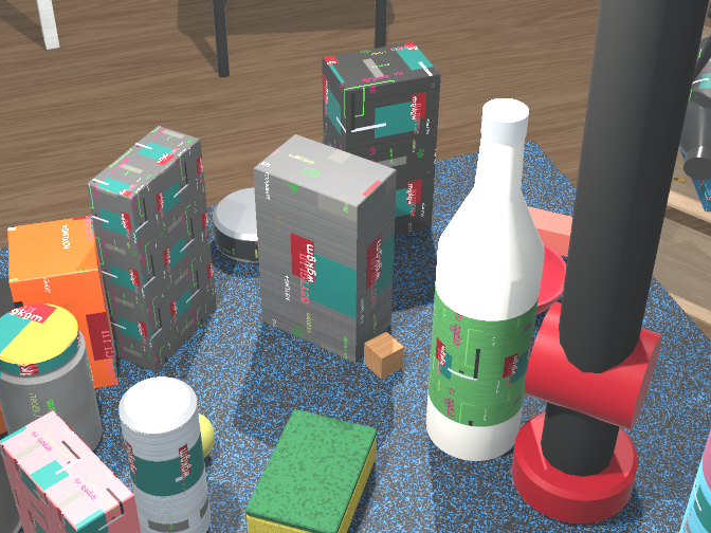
Tell me which of the can seen at [165, 456] and the box seen at [66, 282] sits nearer to the lens. Answer in a sentence.
That would be the can.
Which is farther away in this picture, the spot at pixel [52, 39] or the spot at pixel [673, 524]? Answer in a sentence.
The spot at pixel [52, 39] is the farther one.
The spot at pixel [46, 54] or the spot at pixel [456, 455], farther from camera? Answer in a sentence.
It's the spot at pixel [46, 54].
Depth-wise, which is further back, the spot at pixel [226, 272] or the spot at pixel [2, 528]? Tell me briefly.
The spot at pixel [226, 272].
